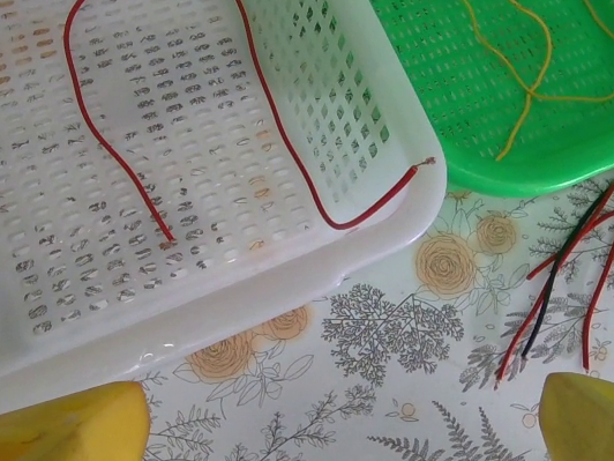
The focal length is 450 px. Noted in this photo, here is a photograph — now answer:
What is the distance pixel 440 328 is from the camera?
269mm

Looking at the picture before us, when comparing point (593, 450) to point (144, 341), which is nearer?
point (593, 450)

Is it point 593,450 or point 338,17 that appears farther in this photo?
point 338,17

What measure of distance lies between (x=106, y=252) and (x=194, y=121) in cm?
9.8

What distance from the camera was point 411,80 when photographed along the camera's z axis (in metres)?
0.313

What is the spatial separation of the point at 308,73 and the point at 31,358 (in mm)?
221

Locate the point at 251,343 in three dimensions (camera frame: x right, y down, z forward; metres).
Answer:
(-0.032, 0.066, 0.264)

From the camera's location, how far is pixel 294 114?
0.937 ft

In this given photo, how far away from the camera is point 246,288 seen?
0.168m

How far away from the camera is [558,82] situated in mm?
316

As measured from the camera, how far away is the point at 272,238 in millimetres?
278

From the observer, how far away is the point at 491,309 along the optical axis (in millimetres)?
274

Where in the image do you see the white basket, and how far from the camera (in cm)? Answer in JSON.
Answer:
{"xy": [308, 272], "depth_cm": 16.9}

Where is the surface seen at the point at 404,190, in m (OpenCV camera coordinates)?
(0.041, -0.017, 0.186)

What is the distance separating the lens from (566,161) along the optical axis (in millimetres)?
197

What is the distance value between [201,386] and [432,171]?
6.87 inches

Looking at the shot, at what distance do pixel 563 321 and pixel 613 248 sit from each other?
6.2 cm
